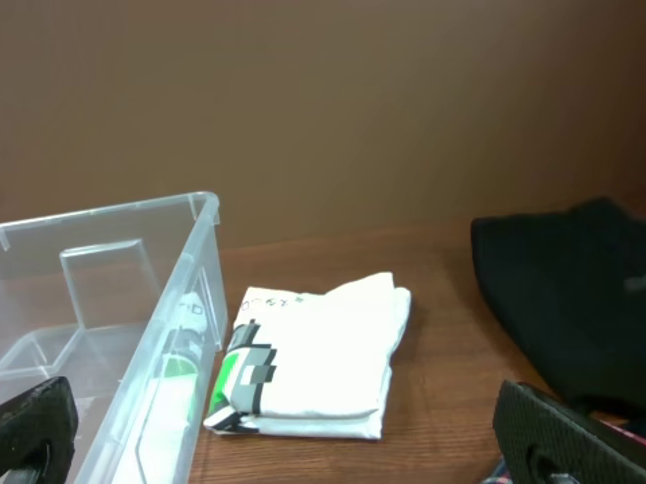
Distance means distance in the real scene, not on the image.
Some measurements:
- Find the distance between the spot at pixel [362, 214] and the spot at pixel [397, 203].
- 0.050 m
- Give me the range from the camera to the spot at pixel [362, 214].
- 0.613 m
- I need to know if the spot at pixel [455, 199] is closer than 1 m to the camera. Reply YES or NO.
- YES
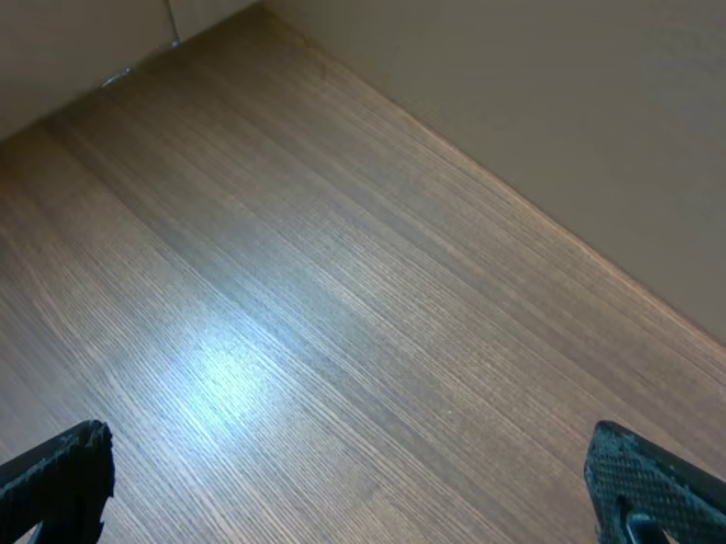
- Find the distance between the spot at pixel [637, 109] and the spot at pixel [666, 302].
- 0.181 m
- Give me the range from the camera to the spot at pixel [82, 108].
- 0.504 m
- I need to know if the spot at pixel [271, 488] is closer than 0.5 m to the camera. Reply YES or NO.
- YES
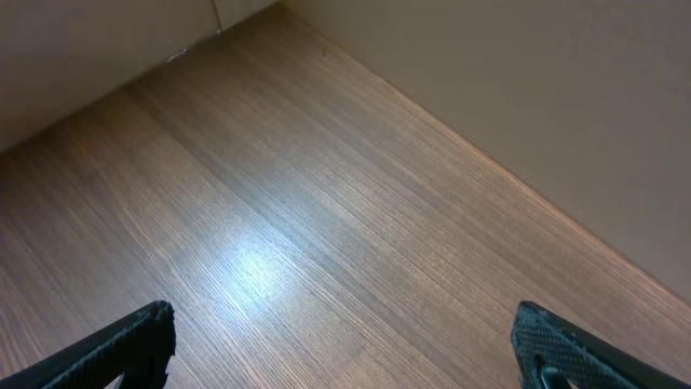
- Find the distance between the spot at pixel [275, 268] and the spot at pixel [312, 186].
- 0.109 m
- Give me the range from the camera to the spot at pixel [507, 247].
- 0.403 m
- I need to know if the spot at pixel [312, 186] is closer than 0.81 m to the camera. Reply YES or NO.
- YES
